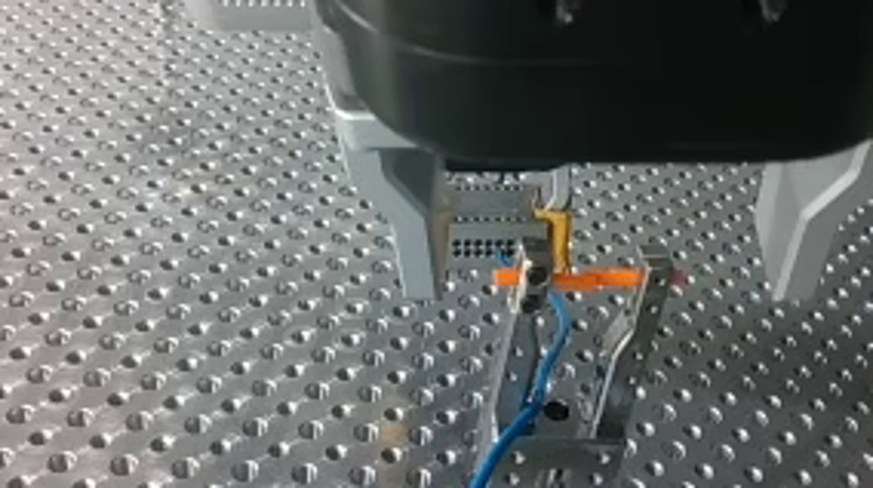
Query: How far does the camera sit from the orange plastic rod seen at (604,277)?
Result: approximately 7.1 inches
